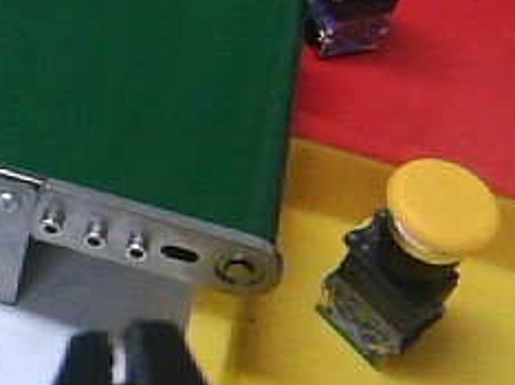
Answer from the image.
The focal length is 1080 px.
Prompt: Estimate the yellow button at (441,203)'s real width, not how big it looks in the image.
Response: 36 mm

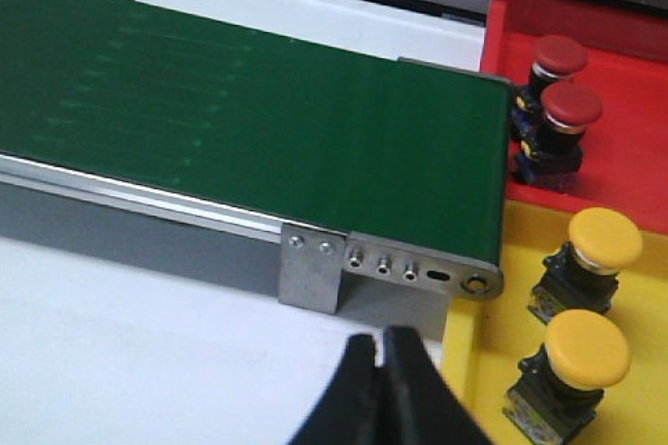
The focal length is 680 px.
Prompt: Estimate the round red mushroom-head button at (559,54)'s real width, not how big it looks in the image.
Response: 35 mm

